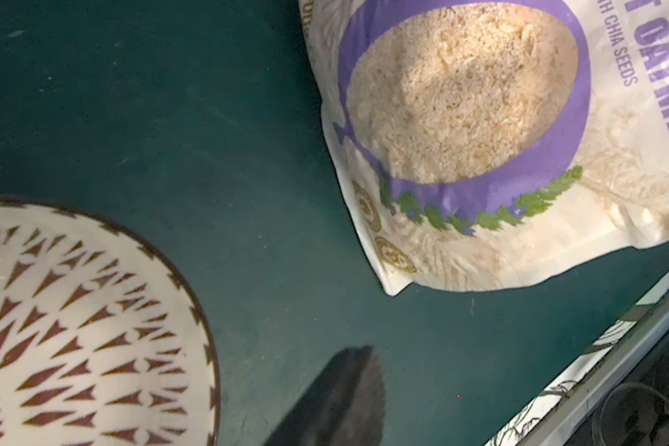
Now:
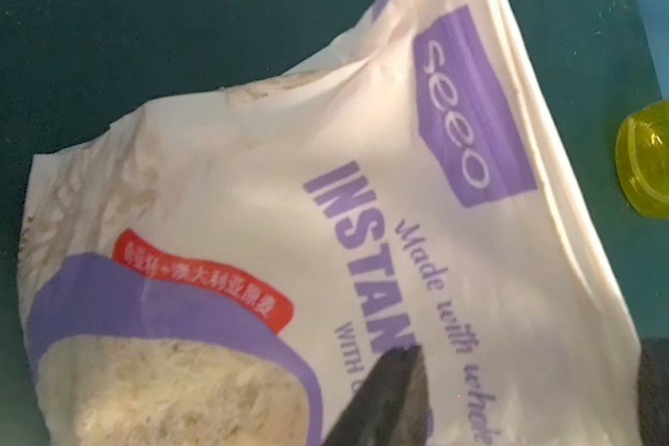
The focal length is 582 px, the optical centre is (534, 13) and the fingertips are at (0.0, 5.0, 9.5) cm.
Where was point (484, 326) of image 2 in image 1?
out of view
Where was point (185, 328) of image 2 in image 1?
out of view
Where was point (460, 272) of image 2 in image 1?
out of view
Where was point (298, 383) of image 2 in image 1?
[565, 27]
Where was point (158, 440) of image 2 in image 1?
[467, 81]
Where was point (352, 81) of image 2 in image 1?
out of view
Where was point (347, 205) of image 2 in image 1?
out of view
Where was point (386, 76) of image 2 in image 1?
out of view
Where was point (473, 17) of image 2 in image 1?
out of view
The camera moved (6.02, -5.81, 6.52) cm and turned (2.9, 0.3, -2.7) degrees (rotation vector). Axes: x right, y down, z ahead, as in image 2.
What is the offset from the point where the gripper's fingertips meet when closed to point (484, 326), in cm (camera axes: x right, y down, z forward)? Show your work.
Match in image 1: out of view, so can't triangulate
Depth by eye ≈ 11.1 cm
Right of the camera ≈ -1.0 cm
Down from the camera ≈ 5.6 cm
From the fingertips = (right, down, depth) - fingertips = (-1.0, 5.6, 11.1) - (0.0, 5.0, 9.5) = (-1.0, 0.6, 1.6) cm
Between the fingers? maybe
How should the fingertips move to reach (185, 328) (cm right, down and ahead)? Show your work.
Match in image 1: out of view, so can't triangulate
Depth by eye ≈ 13.1 cm
Right of the camera ≈ -7.9 cm
Down from the camera ≈ 6.6 cm
From the fingertips = (right, down, depth) - fingertips = (-7.9, 6.6, 13.1) - (0.0, 5.0, 9.5) = (-7.9, 1.6, 3.6) cm
Between the fingers? no
